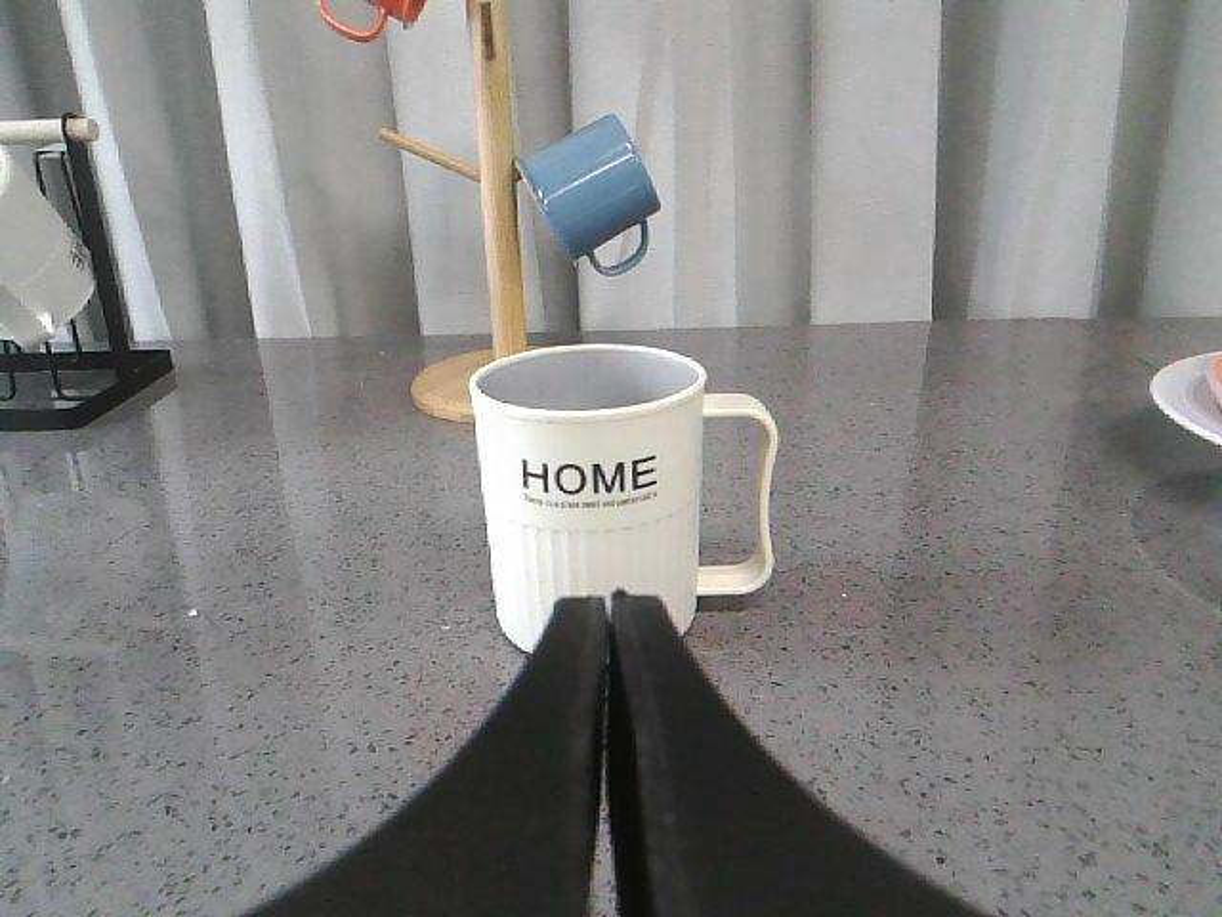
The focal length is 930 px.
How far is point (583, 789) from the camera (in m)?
0.07
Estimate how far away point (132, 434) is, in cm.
56.1
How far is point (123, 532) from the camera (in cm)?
43.9
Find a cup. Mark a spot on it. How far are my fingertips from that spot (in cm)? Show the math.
Where the fingertips would meet: at (623, 693), depth ≈ 11.7 cm
Cup: at (592, 190), depth ≈ 55.1 cm
Forward = object depth − fingertip depth = 55.1 − 11.7 = 43.4 cm
Right of the fingertips ≈ -1.6 cm
Down from the fingertips ≈ -17.8 cm
Distance = √(forward² + right² + down²) = √(43.4² + (-1.6)² + (-17.8)²) = 46.9 cm
